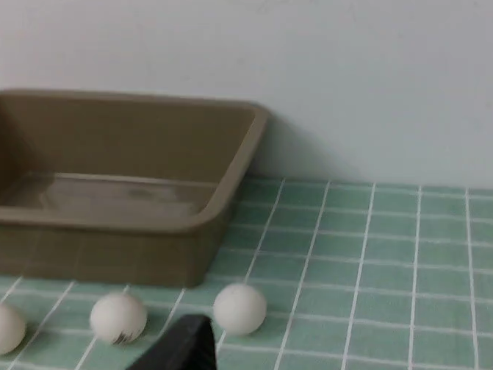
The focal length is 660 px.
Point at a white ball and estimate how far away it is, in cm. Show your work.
Location: (241, 301)
Opposite edges: (221, 290), (258, 327)
Size in the image = √((258 - 221)² + (327 - 290)²) = 52 px
True size ≈ 3.9 cm
Distance = focal length · true size / size in the image = 660 · 3.9 / 52 = 49.5 cm
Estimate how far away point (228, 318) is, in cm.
49.7
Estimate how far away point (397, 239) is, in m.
0.621
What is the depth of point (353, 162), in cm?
69.9
